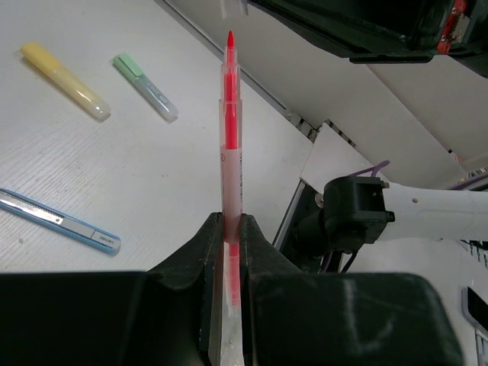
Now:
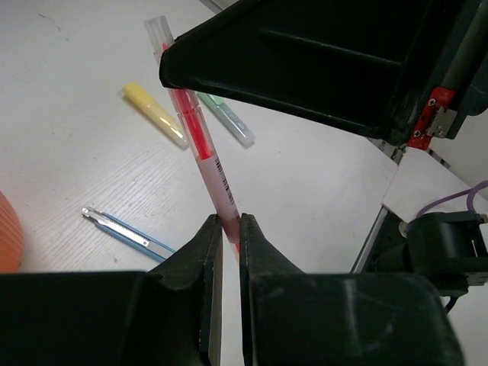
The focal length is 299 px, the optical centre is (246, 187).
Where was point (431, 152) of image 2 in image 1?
[340, 132]
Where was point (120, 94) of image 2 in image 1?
[17, 55]
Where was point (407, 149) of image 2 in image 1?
[321, 129]
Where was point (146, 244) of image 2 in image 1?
[60, 221]
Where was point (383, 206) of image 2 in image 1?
[301, 180]
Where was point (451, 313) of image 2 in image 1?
[357, 270]
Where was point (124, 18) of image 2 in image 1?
out of view
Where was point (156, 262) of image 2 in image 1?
[73, 240]
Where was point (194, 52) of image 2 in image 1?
moved
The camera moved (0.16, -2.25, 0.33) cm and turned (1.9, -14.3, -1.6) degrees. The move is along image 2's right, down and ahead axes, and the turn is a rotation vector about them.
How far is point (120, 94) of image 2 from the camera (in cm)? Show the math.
Same point in image 1: (17, 55)
Lens distortion: small
Without the rotation = (17, 55) rotated by (-1.9, 14.3, 1.6) degrees = (123, 79)
Disparity in y = 79 − 94 = -15 px
Pixels from centre = 79 − 187 = -108 px
Depth = (focal length × move down − pixels from centre × move ahead) / disparity = (299 × (-2.25) − (-108) × 0.33) / (-15) = (-672.75 − (-35.64)) / (-15) = -637.11 / (-15) = 42.5 cm
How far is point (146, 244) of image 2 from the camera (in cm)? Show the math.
Same point in image 1: (60, 221)
Lens distortion: small
Without the rotation = (60, 221) rotated by (-1.9, 14.3, 1.6) degrees = (150, 223)
Disparity in y = 223 − 244 = -21 px
Pixels from centre = 223 − 187 = 36 px
Depth = (focal length × move down − pixels from centre × move ahead) / disparity = (299 × (-2.25) − 36 × 0.33) / (-21) = (-672.75 − 11.88) / (-21) = -684.63 / (-21) = 32.6 cm
